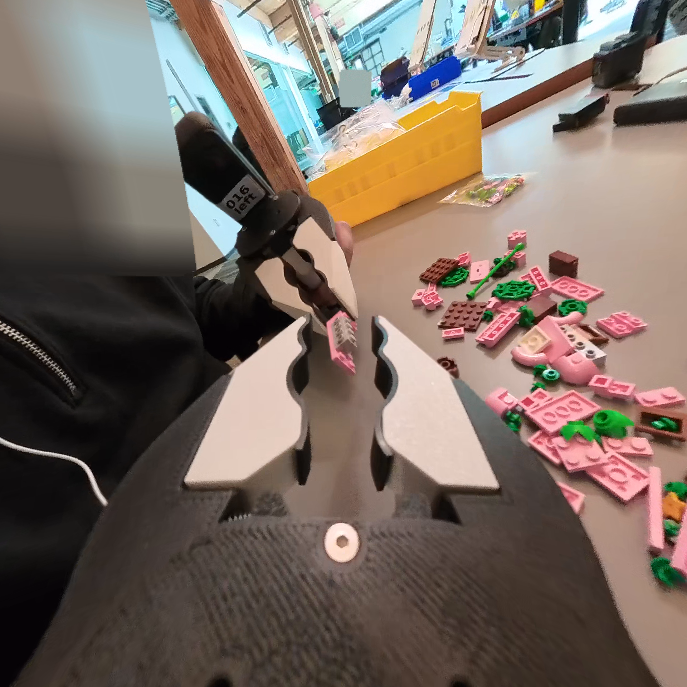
Which of the spot at pixel (356, 413) and the spot at pixel (217, 213) is the camera farther from?
[1] the spot at pixel (217, 213) [2] the spot at pixel (356, 413)
1
Under 500 millimeters from the camera, the spot at pixel (336, 416)?
[1] No [2] Yes
2
Say which is nearer to the lens: the spot at pixel (506, 207) or the spot at pixel (306, 1).
[1] the spot at pixel (506, 207) [2] the spot at pixel (306, 1)
1
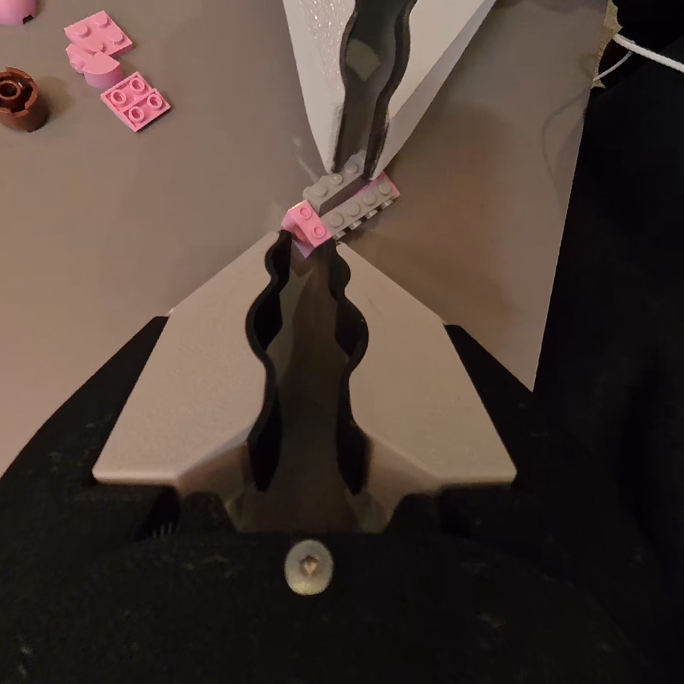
Which of the spot at pixel (73, 274) and the spot at pixel (553, 240) is the camera farther from?
[1] the spot at pixel (73, 274) [2] the spot at pixel (553, 240)
2
Under 400 millimeters from the camera, the spot at pixel (453, 301)?
[1] No [2] Yes
2
Say which is nearer to the lens: the spot at pixel (682, 54) or the spot at pixel (200, 83).
[1] the spot at pixel (682, 54) [2] the spot at pixel (200, 83)
2
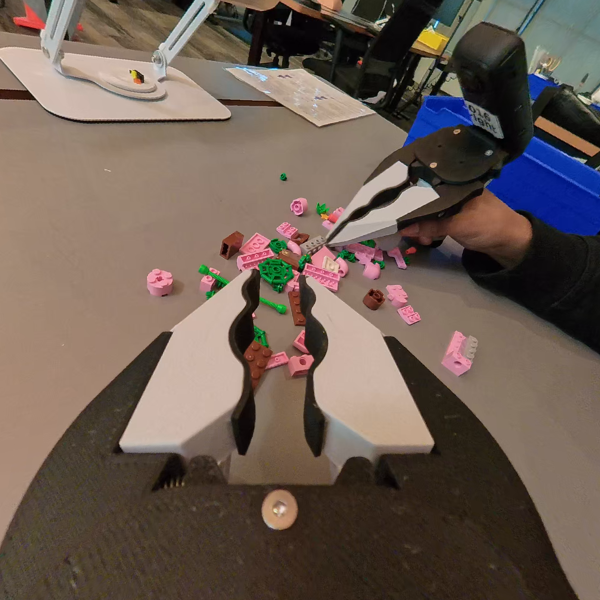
Which of the spot at pixel (488, 406) and the spot at pixel (562, 143) is the camera farther from?
[1] the spot at pixel (562, 143) [2] the spot at pixel (488, 406)
1
Under 300 millimeters from the camera, the spot at pixel (516, 456)?
[1] Yes [2] No
1
Say which is nearer to the lens: the spot at pixel (18, 489) or the spot at pixel (469, 180).
[1] the spot at pixel (18, 489) [2] the spot at pixel (469, 180)
1
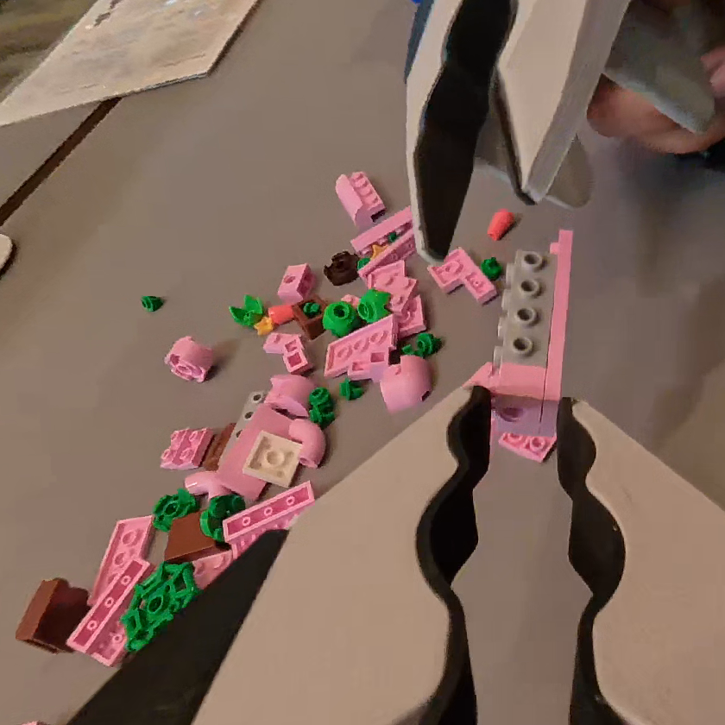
Which of the spot at pixel (387, 125) and the spot at pixel (678, 79) is the camera farther from?
[1] the spot at pixel (387, 125) [2] the spot at pixel (678, 79)
1
Under 700 millimeters from the camera, the spot at pixel (281, 3)?
[1] Yes [2] No
1
Say which is nearer to the lens: the spot at pixel (450, 166) or the spot at pixel (52, 467).
[1] the spot at pixel (52, 467) [2] the spot at pixel (450, 166)
2
